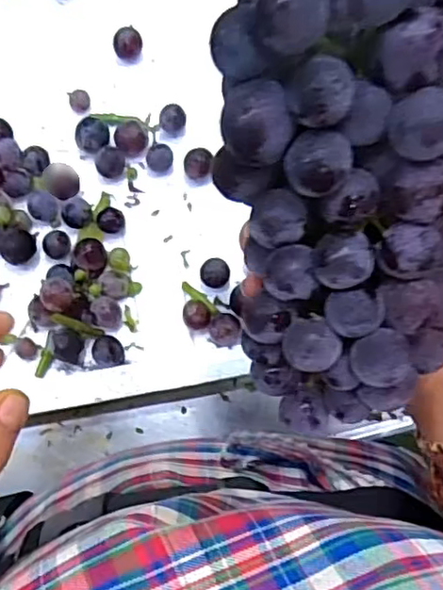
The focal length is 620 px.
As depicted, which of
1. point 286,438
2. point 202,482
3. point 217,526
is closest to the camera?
point 217,526

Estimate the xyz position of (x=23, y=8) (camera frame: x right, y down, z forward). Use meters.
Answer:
(-0.161, -0.227, 0.525)

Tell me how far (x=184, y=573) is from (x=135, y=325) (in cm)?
27.6

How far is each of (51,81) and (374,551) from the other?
17.55 inches

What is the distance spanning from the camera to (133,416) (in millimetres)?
475

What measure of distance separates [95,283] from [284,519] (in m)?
0.279

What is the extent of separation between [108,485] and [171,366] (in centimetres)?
12.7

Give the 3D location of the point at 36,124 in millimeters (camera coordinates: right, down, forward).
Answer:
(-147, -131, 502)

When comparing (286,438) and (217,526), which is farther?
(286,438)

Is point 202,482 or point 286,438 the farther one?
point 286,438

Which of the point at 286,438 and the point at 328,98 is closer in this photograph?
the point at 328,98

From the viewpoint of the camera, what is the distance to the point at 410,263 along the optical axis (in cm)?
22.7

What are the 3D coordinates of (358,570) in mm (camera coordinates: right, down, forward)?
(48, 97, 207)

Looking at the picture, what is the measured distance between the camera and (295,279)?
23.5 cm

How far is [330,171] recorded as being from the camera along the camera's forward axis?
8.59 inches

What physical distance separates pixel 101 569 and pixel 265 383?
0.107 m

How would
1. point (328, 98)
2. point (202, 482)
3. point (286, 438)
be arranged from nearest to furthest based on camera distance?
1. point (328, 98)
2. point (202, 482)
3. point (286, 438)

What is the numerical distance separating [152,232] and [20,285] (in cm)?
11.0

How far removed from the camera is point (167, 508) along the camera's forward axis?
25.5 centimetres

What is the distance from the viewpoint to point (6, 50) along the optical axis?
1.702 ft

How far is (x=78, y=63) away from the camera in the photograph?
525 mm

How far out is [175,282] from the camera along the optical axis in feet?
1.583

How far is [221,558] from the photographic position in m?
0.217
